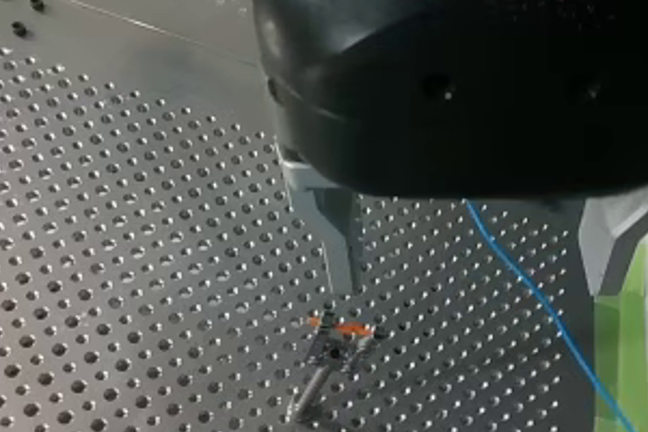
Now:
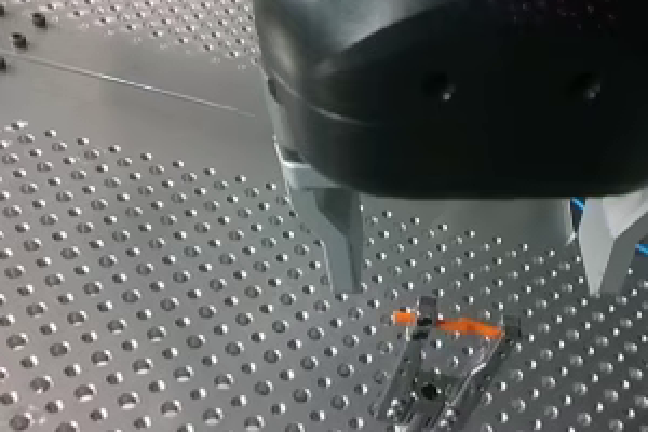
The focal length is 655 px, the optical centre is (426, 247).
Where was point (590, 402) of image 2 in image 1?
[484, 333]
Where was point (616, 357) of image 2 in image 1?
[514, 299]
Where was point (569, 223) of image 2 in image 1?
hidden
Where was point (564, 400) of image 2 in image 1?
[464, 331]
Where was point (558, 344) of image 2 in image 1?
[471, 286]
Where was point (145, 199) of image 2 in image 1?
[159, 144]
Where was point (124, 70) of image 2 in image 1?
[141, 12]
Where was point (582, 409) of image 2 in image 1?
[476, 338]
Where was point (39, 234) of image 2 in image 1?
[78, 172]
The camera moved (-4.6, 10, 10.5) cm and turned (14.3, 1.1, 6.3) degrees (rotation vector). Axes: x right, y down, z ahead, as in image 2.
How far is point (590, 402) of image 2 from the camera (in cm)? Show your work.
Match in image 1: (484, 333)
Lens distortion: small
Without the rotation = (484, 333) rotated by (-14.3, -1.1, -6.3) degrees = (494, 501)
Shift in y = 501 - 402 = 99 px
Pixels from centre = 501 - 247 = 254 px
Depth = (focal length * move down - pixels from centre * move ahead) / shift = (655 * 10 - 254 * 10.5) / 99 = (6550 - 2667) / 99 = 3883 / 99 = 39.2 cm
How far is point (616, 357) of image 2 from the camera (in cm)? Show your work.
Match in image 1: (514, 299)
Lens distortion: small
Without the rotation = (514, 299) rotated by (-14.3, -1.1, -6.3) degrees = (520, 460)
Shift in y = 460 - 357 = 103 px
Pixels from centre = 460 - 247 = 213 px
Depth = (focal length * move down - pixels from centre * move ahead) / shift = (655 * 10 - 213 * 10.5) / 103 = (6550 - 2236.5) / 103 = 4313.5 / 103 = 41.9 cm
